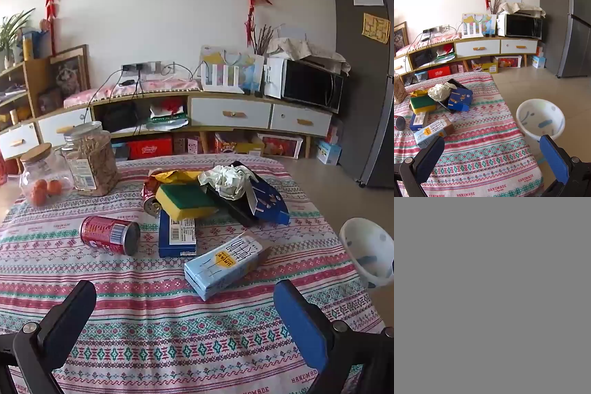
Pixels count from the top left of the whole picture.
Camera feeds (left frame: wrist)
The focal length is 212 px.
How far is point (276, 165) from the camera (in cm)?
57.8
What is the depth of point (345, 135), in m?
1.185
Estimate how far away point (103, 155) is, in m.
0.428
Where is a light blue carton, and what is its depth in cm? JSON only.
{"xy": [222, 267], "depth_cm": 27.4}
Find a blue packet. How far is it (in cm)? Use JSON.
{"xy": [269, 202], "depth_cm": 34.9}
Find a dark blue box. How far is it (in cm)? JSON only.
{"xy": [178, 233], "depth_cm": 34.3}
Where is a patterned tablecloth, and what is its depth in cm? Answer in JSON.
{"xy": [159, 336], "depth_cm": 24.1}
